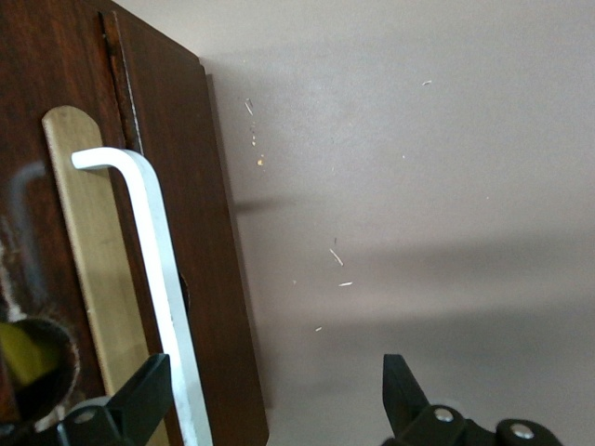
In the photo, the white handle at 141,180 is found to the left of the gripper.
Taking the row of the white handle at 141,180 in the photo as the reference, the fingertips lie below it.
